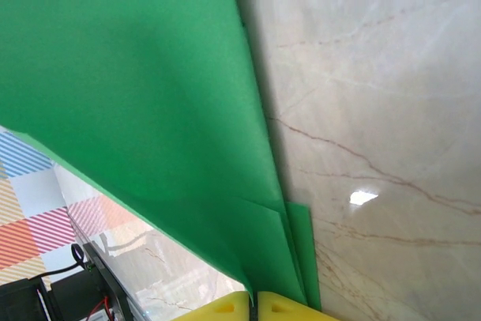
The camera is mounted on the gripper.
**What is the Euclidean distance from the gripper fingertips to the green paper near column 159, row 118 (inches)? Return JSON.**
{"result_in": 2.4}

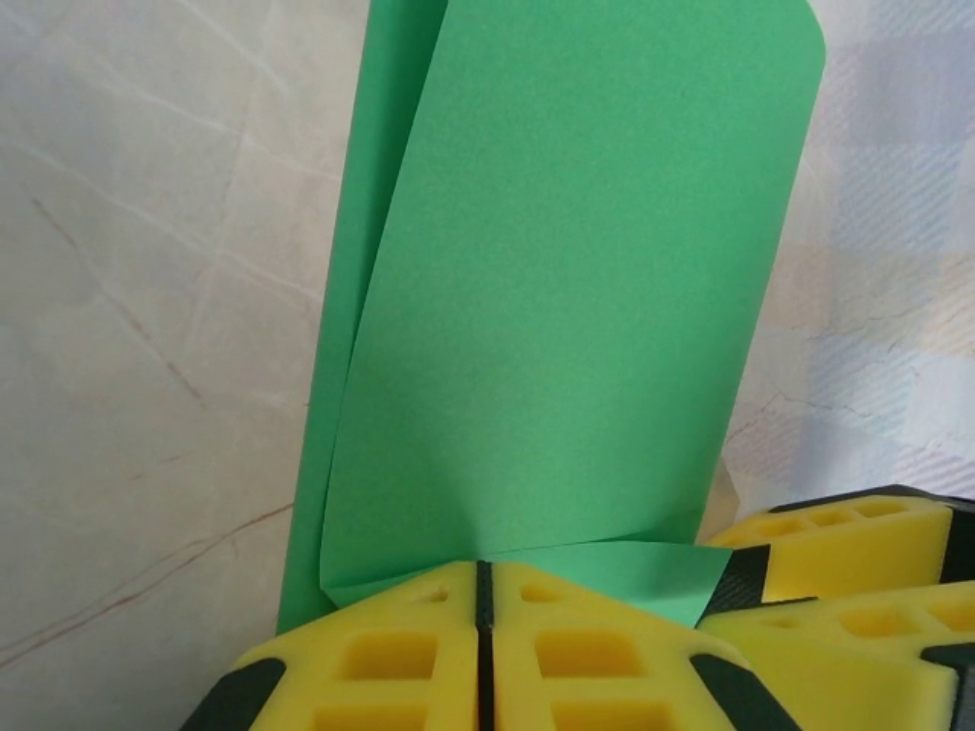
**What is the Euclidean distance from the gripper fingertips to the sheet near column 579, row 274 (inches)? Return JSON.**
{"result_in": 2.0}

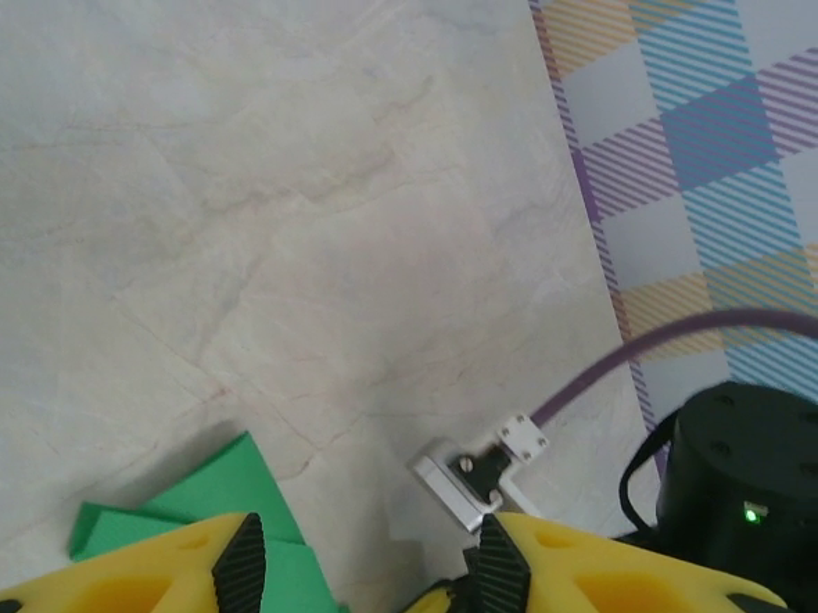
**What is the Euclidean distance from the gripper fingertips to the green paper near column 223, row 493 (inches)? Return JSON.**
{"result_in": 5.5}

